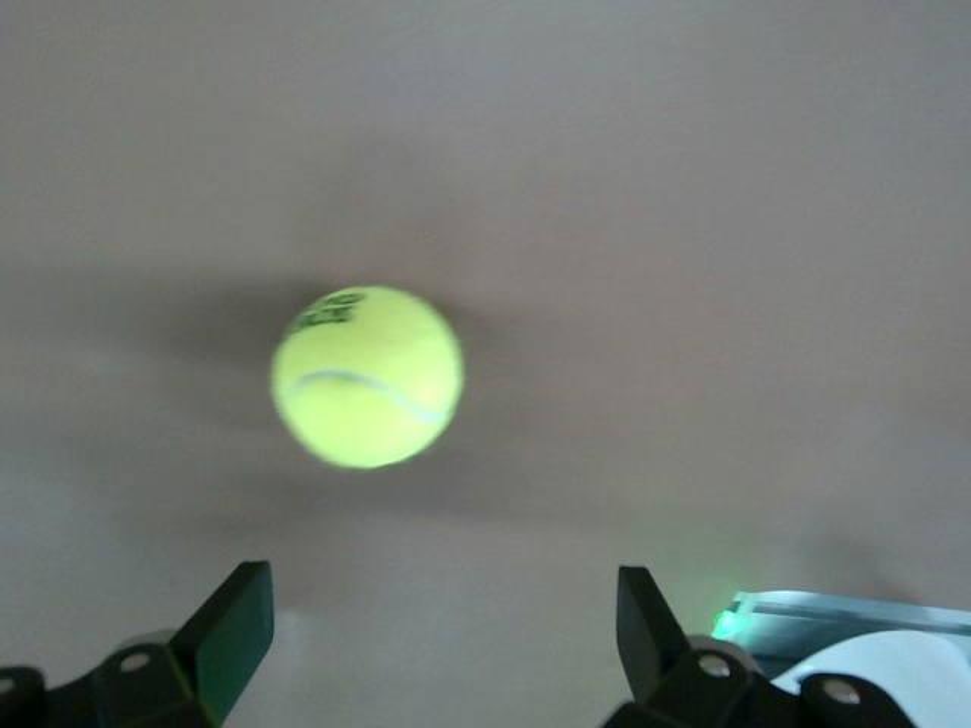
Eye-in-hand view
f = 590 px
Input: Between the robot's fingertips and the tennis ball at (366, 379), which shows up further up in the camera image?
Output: In the camera image, the tennis ball at (366, 379) appears further up.
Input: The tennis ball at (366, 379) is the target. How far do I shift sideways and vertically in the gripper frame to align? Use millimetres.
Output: It's 29 millimetres to the left and 52 millimetres up in the gripper's frame.
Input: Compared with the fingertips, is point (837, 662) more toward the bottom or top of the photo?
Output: Point (837, 662) is closer to the bottom edge than the fingertips.
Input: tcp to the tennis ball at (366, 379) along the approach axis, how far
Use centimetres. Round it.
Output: Still 4 centimetres.
